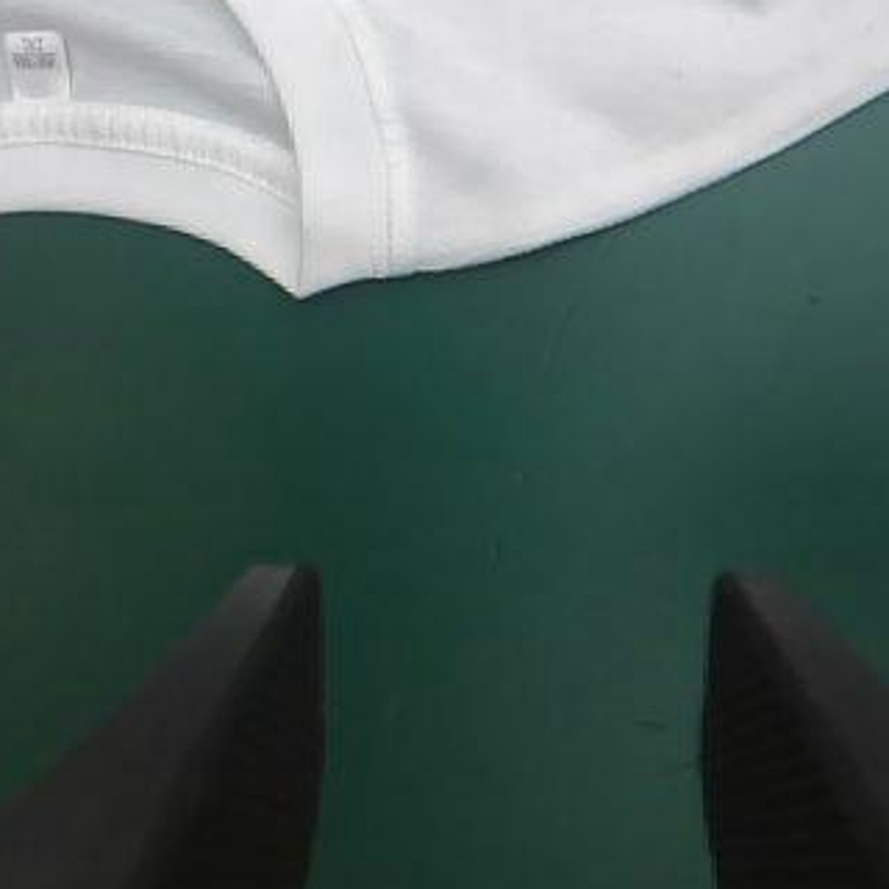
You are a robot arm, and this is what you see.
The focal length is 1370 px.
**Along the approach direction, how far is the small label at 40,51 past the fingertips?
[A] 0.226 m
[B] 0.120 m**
[A] 0.226 m

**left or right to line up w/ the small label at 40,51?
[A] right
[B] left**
[B] left

